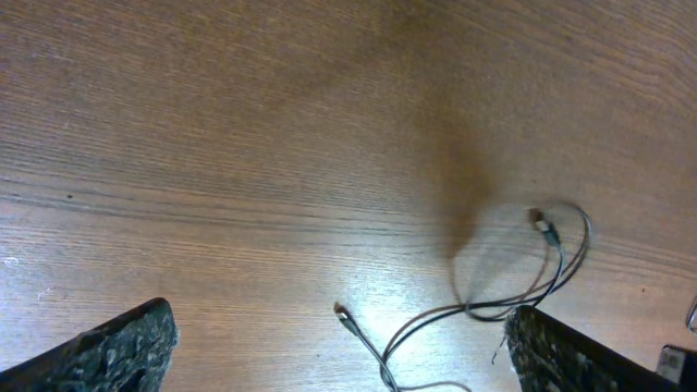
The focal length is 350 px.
How far away from the viewer does the spot at (x=181, y=294) sit?
[A] 0.237 metres [B] 0.419 metres
=> A
0.34 metres: is the spot at (x=307, y=124) farther than that from the camera?
[A] Yes [B] No
=> B
Which is more close to camera, the spot at (x=76, y=356) or the spot at (x=27, y=351)?
[A] the spot at (x=76, y=356) [B] the spot at (x=27, y=351)
=> A
Tell me how far into the scene the spot at (x=304, y=107) sits, measured from the camera.
[A] 0.068 metres [B] 0.121 metres [C] 0.215 metres
=> C
i need the depth for the spot at (x=144, y=195)
[A] 0.206 metres [B] 0.509 metres [C] 0.324 metres [D] 0.800 metres
=> A
